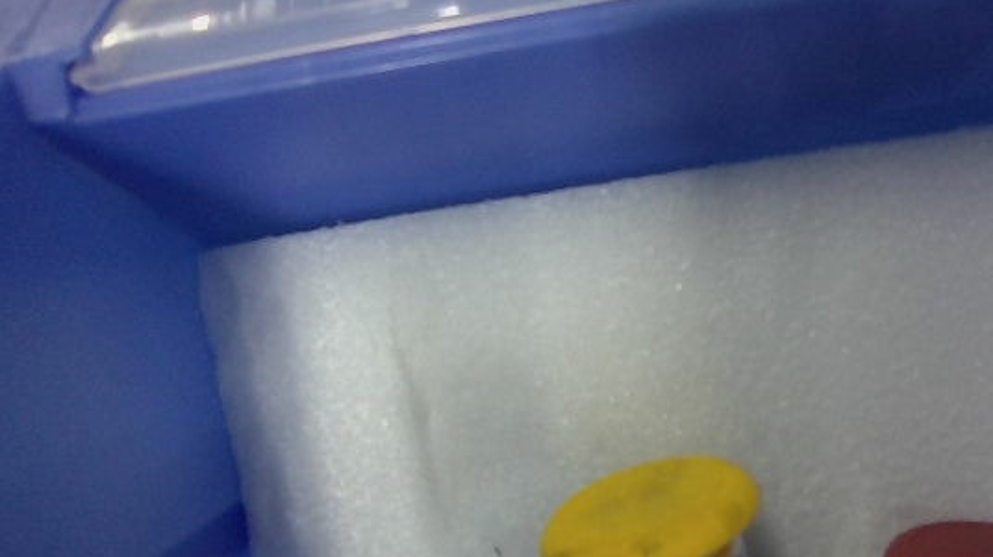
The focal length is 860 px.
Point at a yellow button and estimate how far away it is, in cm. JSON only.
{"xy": [649, 524], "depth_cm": 14.7}
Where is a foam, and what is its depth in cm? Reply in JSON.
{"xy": [858, 322], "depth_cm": 17.0}
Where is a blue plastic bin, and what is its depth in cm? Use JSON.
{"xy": [582, 34], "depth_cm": 13.1}
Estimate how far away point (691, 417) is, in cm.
17.2
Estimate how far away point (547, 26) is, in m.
0.130
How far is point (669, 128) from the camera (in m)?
0.157
